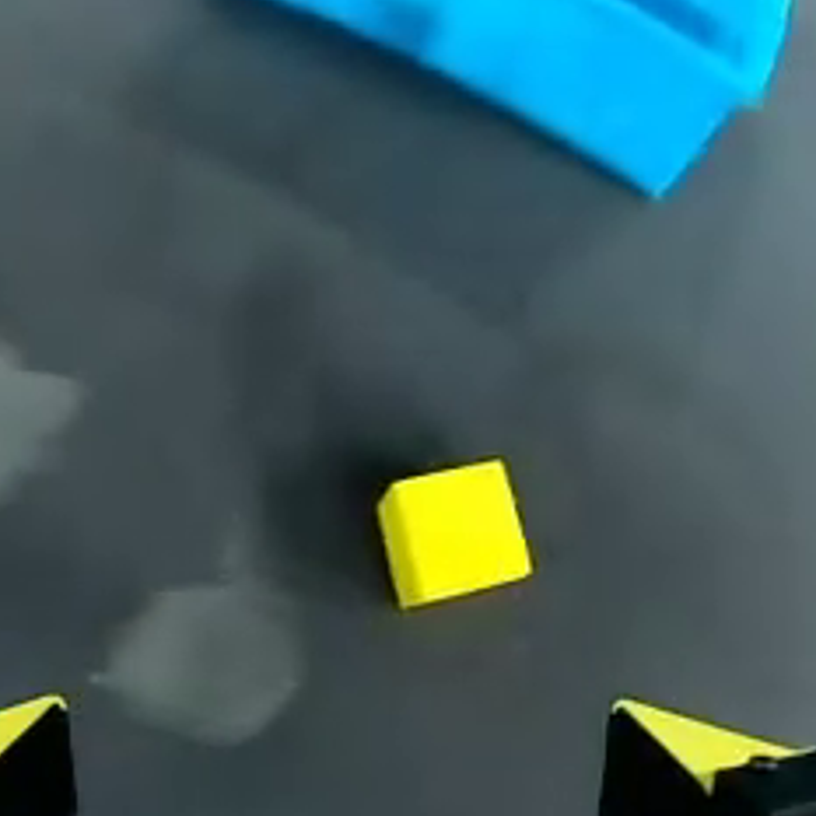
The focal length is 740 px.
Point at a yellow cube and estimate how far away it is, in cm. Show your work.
Pixel: (453, 534)
Edge pixels: (438, 474), (468, 593)
Size in the image = √((468 − 438)² + (593 − 474)²) = 123 px
Physical size ≈ 3.0 cm
Depth = focal length × physical size ÷ size in the image = 740 × 3.0 ÷ 123 = 18.0 cm
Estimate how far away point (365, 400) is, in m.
0.222
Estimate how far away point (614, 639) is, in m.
0.207
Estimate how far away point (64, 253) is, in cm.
22.7
